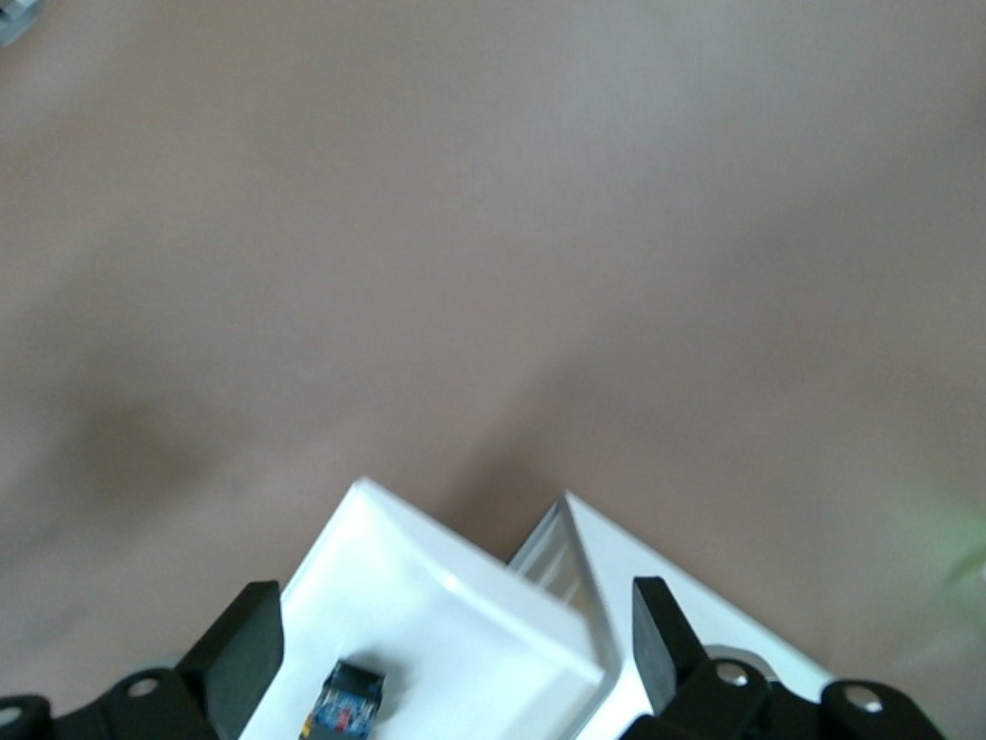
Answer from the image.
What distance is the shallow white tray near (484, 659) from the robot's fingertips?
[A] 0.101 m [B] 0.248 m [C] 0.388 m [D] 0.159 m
[B]
